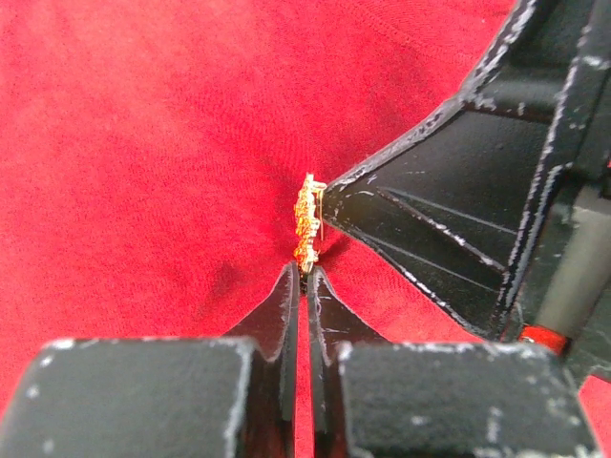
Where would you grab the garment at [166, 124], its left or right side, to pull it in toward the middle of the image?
right
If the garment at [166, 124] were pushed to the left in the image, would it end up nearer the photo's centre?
no
